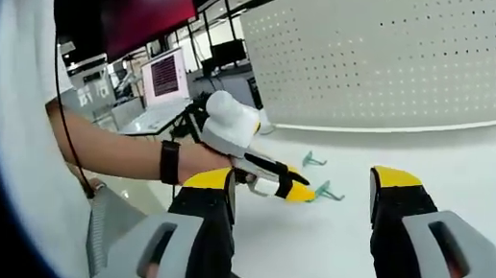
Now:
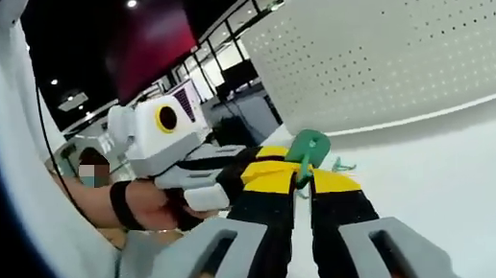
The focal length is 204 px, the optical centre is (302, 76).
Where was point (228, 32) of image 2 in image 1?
[225, 8]
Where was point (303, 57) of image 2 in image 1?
[296, 50]
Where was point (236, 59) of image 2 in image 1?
[228, 37]
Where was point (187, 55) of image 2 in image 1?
[183, 24]
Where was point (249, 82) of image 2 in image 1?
[236, 62]
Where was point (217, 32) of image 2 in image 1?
[215, 6]
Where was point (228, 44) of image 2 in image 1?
[222, 20]
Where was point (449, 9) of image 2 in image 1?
[445, 35]
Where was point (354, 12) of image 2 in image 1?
[354, 18]
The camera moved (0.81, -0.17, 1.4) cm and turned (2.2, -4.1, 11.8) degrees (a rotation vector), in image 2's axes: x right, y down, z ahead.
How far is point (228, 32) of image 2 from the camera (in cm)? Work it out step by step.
Match in image 1: (225, 8)
Lens distortion: too large to triangulate
Depth by eye ≈ 477.0 cm
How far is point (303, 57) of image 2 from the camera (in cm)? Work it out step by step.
Match in image 1: (296, 50)
Lens distortion: small
Corrected for the turn = (296, 50) rotated by (-2.2, 4.1, -11.8) degrees = (306, 58)
Disparity in x = 306 - 303 = 3 px, too small to triangulate
Depth by eye ≈ 50.6 cm
